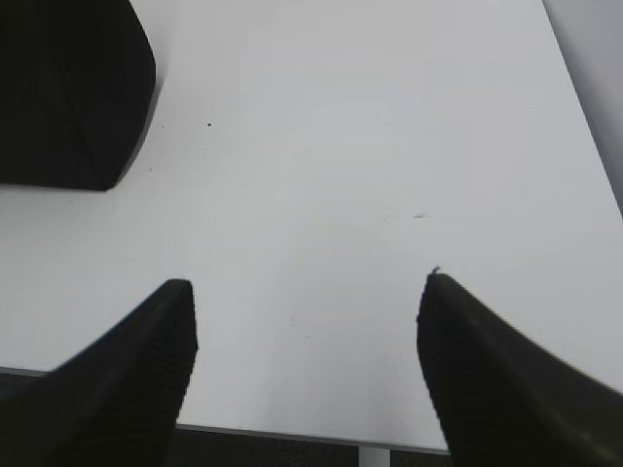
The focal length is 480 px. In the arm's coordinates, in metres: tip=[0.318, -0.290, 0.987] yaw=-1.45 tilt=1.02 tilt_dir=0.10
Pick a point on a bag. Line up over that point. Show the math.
Bag: at (69, 97)
Going straight down, the gripper lands at: (289, 457)
Error right in the picture ≈ -0.167 m
Error up in the picture ≈ 0.231 m
Picture right, in the arm's axes = (cos(yaw), sin(yaw)) = (cos(-1.45), sin(-1.45)) = (0.121, -0.993)
Picture up, in the arm's axes = (-sin(yaw), cos(yaw)) = (0.993, 0.121)
Move = error right × picture right + error up × picture up = -0.167 × (0.121, -0.993) + 0.231 × (0.993, 0.121) = (0.209, 0.194) m
New position = tip + move = (0.318, -0.290) + (0.209, 0.194) = (0.527, -0.096) m
Distance to move = √(0.209² + 0.194²) = 0.285 m
Lined up before moving (within 0.02 m)? 0.285 ≥ 0.02, so no
